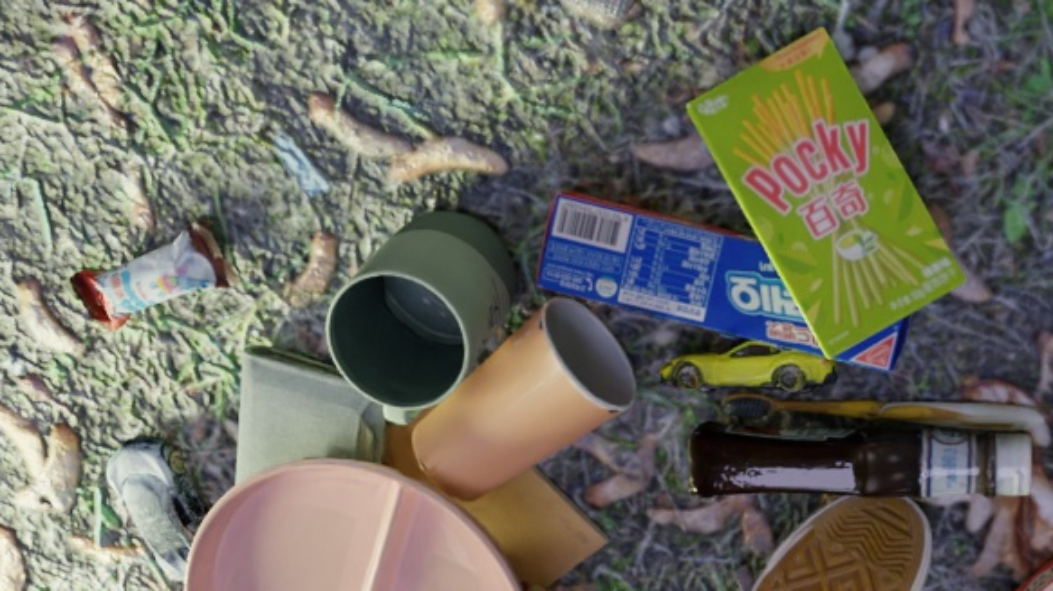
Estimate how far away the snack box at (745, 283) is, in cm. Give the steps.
Edge pixels: (545, 236), (907, 328)
Physical size ~ 20.9 cm
Apparent size = sqrt((907 - 545)**2 + (328 - 236)**2) = 374 px
Focal length ~ 1660 px
Depth = focal length * physical size / apparent size = 1660 * 20.9 / 374 = 92.8 cm
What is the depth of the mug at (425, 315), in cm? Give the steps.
Edge pixels: (497, 232), (348, 382)
Physical size ~ 12.1 cm
Apparent size = sqrt((497 - 348)**2 + (382 - 232)**2) = 211 px
Depth = focal length * physical size / apparent size = 1660 * 12.1 / 211 = 95.2 cm
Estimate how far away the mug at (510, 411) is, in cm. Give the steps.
Edge pixels: (431, 486), (608, 328)
Physical size ~ 14.0 cm
Apparent size = sqrt((608 - 431)**2 + (486 - 328)**2) = 237 px
Depth = focal length * physical size / apparent size = 1660 * 14.0 / 237 = 98.1 cm
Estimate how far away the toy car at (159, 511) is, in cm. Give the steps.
Edge pixels: (112, 453), (183, 579)
Physical size ~ 9.5 cm
Apparent size = sqrt((183 - 112)**2 + (579 - 453)**2) = 145 px
Depth = focal length * physical size / apparent size = 1660 * 9.5 / 145 = 108.8 cm
